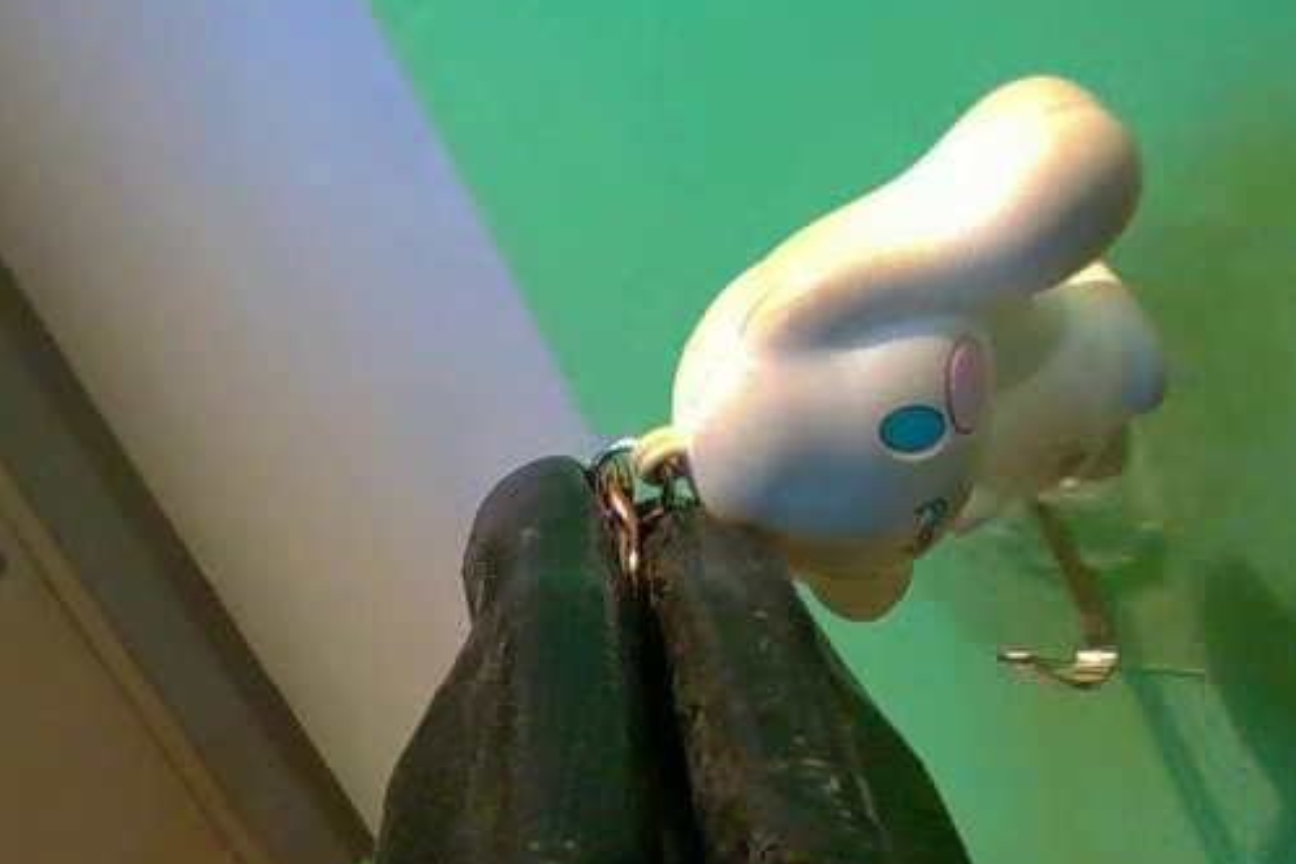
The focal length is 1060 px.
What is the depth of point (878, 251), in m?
0.08
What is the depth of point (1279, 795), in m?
0.12
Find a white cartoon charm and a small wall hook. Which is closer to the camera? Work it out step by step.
White cartoon charm: pixel (909, 368), depth ~ 8.6 cm
Small wall hook: pixel (1089, 667), depth ~ 12.7 cm
Depths: 8.6 < 12.7
Answer: white cartoon charm
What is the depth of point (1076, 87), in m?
0.08
